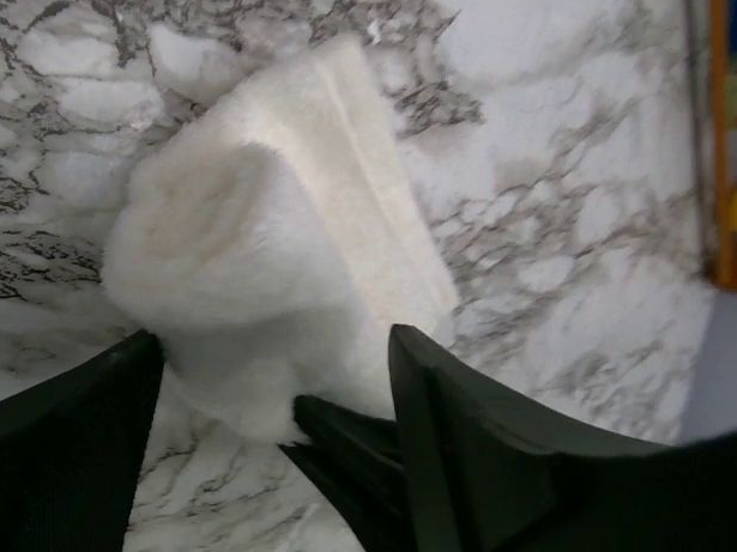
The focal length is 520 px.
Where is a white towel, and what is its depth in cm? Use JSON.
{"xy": [272, 259], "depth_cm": 15.0}
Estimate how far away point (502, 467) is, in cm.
7.3
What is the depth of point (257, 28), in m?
0.19
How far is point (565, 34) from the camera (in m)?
0.31
